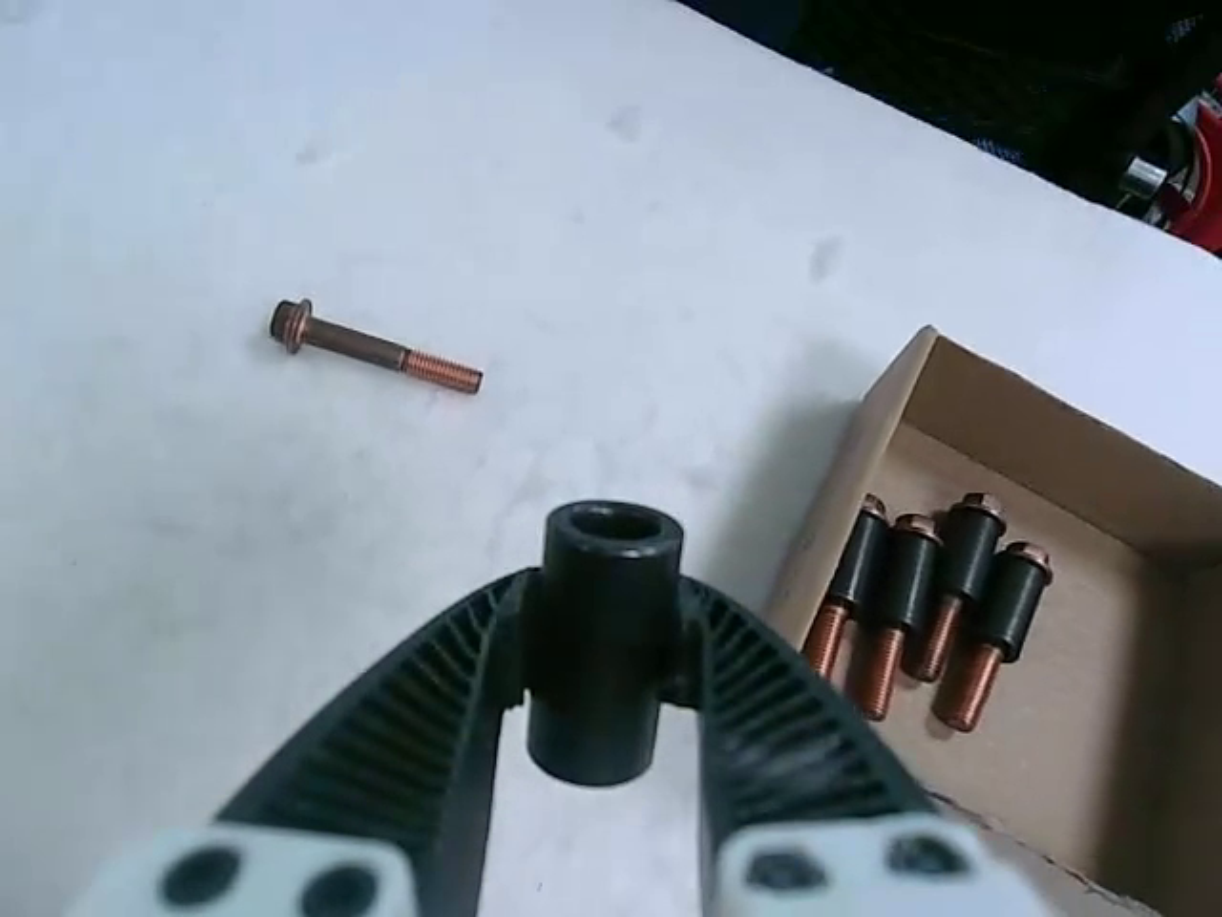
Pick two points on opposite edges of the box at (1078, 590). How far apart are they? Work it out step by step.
Physical span ≈ 14.0 cm
Endpoints: (959, 806), (1154, 453)
Span in pixels = √((1154 - 959)² + (806 - 453)²) = 403 px
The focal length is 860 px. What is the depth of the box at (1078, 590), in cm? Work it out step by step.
Depth = focal length × physical span / span in pixels = 860 × 14.0 / 403 = 29.9 cm
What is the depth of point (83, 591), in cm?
25.9
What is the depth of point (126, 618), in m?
0.258
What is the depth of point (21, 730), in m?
0.237
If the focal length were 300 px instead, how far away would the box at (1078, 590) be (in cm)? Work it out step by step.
Depth = focal length × physical span / span in pixels = 300 × 14.0 / 403 = 10.4 cm
